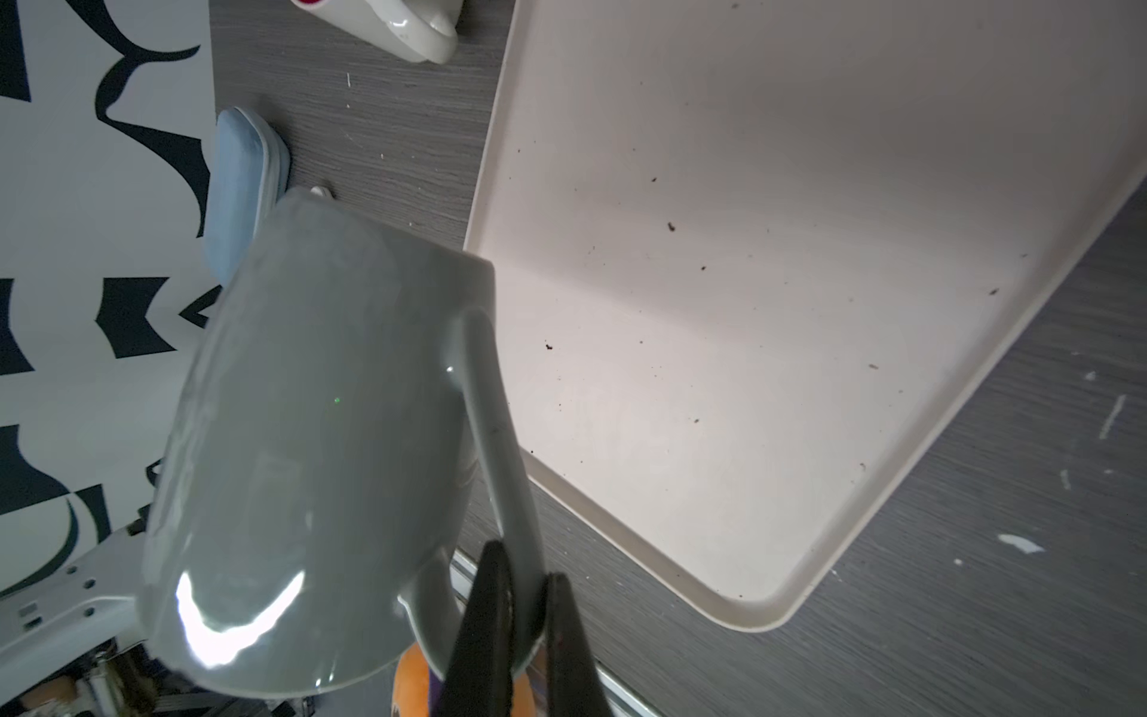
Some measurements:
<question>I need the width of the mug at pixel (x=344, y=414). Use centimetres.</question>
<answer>7.8</answer>
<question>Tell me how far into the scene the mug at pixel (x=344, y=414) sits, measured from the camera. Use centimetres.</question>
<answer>9.1</answer>
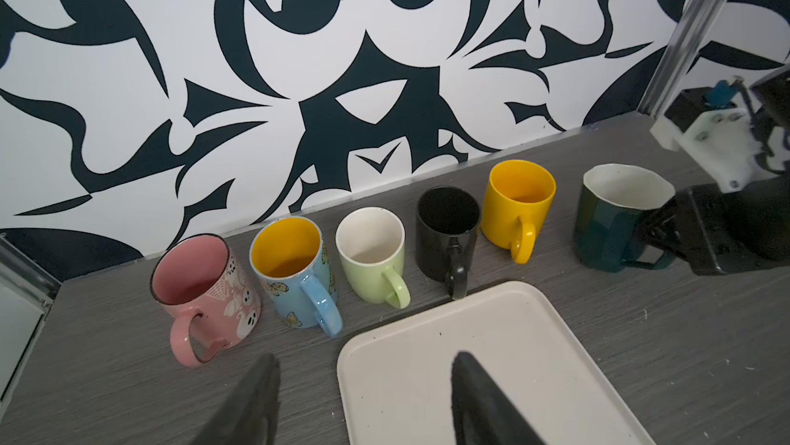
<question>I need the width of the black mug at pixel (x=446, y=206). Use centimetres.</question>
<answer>7.1</answer>
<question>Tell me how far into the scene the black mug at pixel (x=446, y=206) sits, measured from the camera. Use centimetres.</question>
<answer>44.1</answer>
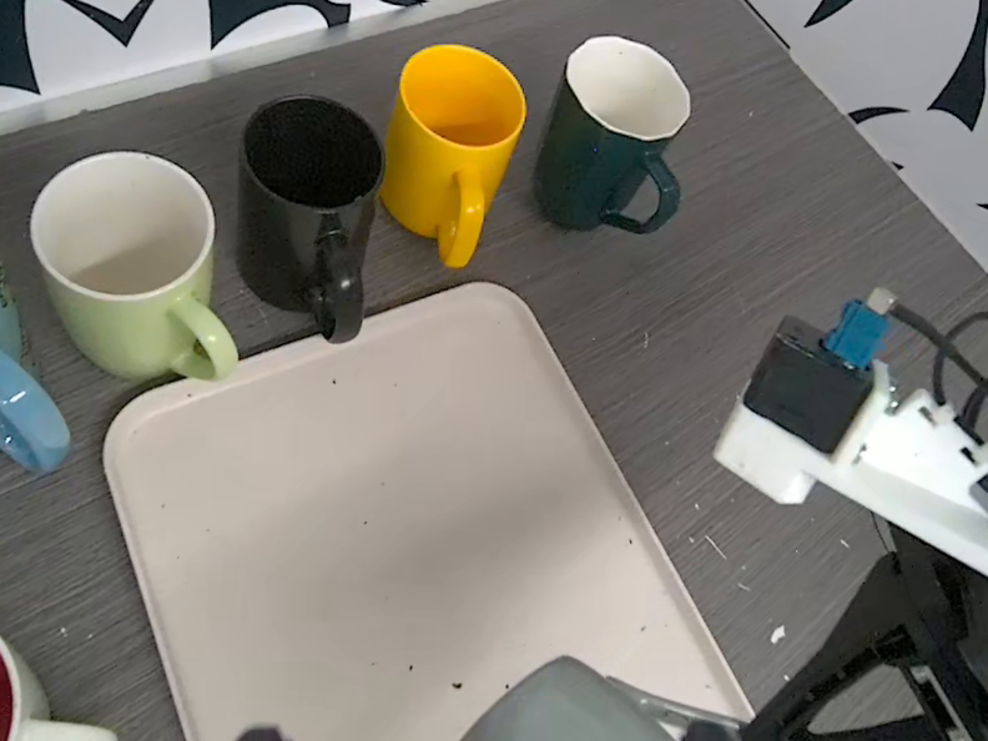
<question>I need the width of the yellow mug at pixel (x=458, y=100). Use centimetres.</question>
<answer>7.4</answer>
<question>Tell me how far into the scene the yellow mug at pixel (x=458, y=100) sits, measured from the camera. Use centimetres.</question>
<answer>55.6</answer>
